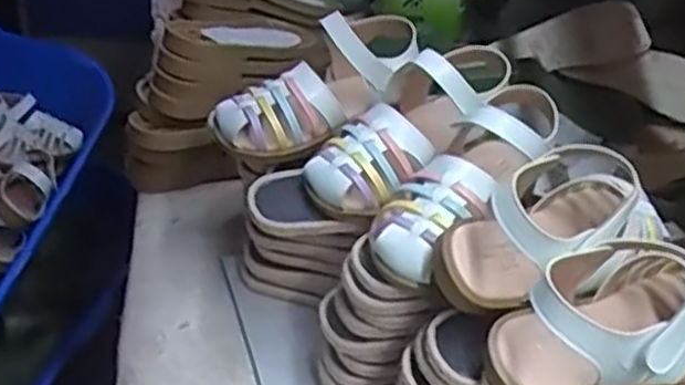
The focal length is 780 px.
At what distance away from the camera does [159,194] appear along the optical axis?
684 millimetres

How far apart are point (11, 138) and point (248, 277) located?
562mm

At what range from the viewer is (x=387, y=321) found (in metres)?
0.47

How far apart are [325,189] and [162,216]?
0.732 ft

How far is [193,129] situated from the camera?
0.63 metres

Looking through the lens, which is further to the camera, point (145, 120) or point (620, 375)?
point (145, 120)

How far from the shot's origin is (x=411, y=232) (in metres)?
0.44

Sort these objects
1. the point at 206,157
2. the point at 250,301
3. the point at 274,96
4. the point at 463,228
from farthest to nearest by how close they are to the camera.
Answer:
the point at 206,157
the point at 250,301
the point at 274,96
the point at 463,228

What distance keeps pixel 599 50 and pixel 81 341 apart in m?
0.71

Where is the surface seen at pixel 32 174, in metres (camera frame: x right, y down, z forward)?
(-0.387, -0.023, 0.986)

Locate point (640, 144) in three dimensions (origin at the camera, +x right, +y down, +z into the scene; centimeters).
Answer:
(29.5, -4.8, 77.2)

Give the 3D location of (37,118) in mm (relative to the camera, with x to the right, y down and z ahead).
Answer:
(-419, -101, 1081)

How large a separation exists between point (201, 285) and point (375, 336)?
18.1 cm

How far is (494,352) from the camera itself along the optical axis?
0.39 meters

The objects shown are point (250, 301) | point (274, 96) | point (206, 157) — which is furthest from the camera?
point (206, 157)

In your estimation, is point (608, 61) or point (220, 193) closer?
point (220, 193)

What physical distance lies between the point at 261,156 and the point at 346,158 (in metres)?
0.07

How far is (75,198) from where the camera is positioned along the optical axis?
1067 millimetres

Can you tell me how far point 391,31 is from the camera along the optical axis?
57.8 cm

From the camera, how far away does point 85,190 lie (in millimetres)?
1065

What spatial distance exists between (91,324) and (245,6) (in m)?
0.52

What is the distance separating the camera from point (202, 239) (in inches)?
25.41

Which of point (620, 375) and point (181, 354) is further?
point (181, 354)
